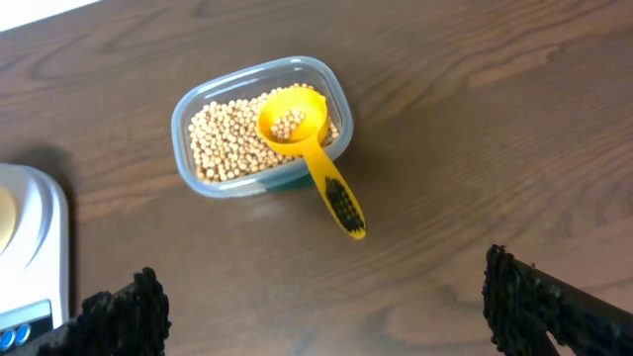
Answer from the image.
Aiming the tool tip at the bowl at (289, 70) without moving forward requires 1.0 inches left and 1.4 inches up.
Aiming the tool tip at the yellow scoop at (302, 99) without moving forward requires 0.5 inches left and 0.5 inches up.
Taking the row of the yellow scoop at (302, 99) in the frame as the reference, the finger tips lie below it.
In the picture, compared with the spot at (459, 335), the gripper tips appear higher.
